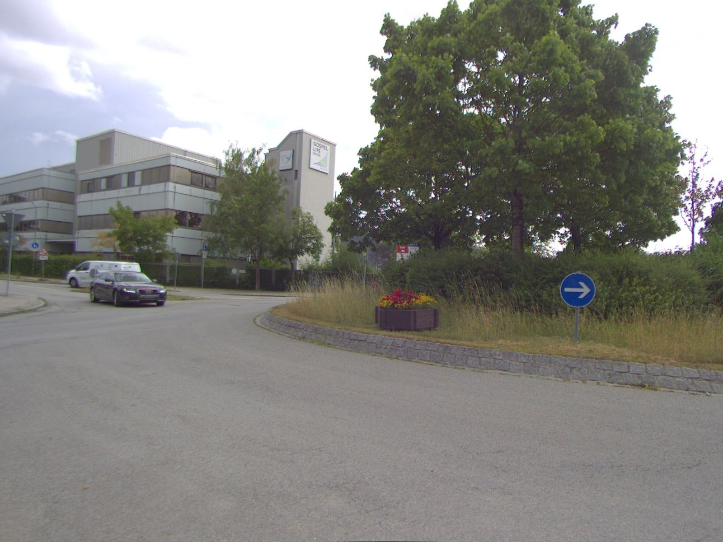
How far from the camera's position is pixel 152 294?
18565mm

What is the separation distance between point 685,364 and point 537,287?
14.2ft

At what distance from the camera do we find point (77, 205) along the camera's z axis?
58.8 meters

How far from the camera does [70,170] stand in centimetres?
6887

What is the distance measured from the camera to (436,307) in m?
10.4

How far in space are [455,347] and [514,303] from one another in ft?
13.2

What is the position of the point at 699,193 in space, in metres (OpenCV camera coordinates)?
(10.70, -2.36, 13.45)

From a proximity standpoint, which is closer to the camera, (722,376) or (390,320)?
(722,376)

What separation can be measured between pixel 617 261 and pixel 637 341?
334 centimetres

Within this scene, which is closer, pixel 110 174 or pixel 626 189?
pixel 626 189

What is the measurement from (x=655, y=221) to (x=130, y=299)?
878 inches

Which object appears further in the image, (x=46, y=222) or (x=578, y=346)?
(x=46, y=222)

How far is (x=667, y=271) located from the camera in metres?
9.77

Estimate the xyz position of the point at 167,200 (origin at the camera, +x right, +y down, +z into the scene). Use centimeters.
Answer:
(-1972, -694, 4680)

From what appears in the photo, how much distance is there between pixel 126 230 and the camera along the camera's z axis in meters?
37.4

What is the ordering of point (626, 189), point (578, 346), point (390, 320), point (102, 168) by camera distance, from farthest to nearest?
point (102, 168) → point (626, 189) → point (390, 320) → point (578, 346)

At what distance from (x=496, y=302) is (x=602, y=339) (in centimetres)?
340

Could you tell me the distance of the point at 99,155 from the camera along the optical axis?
64.3 meters

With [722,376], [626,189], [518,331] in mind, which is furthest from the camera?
[626,189]

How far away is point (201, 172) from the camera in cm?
4986

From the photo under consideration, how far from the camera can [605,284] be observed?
383 inches

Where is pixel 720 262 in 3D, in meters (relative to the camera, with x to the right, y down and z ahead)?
(8.63, -0.20, 10.17)

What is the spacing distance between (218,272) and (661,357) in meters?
34.1
